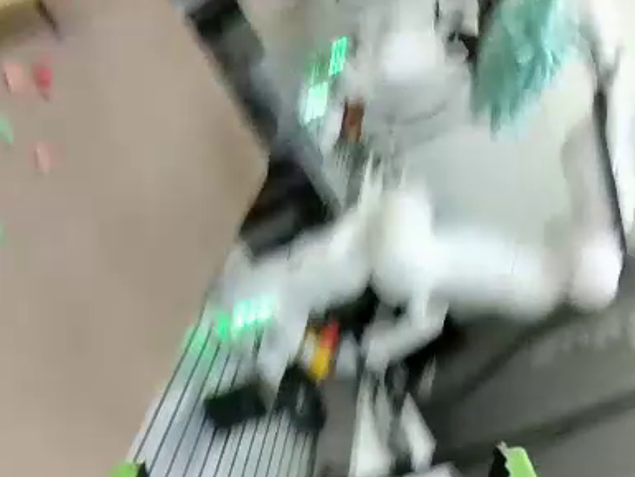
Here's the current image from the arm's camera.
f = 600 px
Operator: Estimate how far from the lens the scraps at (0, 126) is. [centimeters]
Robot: 54.4 cm
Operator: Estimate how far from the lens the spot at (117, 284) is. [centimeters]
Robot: 62.7 cm
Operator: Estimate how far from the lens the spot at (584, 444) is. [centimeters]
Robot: 316.2 cm
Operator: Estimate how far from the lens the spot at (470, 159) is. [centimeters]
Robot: 373.5 cm
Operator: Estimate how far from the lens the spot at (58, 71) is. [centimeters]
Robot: 66.6 cm
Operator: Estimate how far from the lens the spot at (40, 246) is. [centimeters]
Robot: 53.8 cm
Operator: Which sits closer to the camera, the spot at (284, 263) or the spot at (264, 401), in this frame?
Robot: The spot at (264, 401)
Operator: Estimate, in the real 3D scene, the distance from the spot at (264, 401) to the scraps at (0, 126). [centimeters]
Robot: 59.3 cm
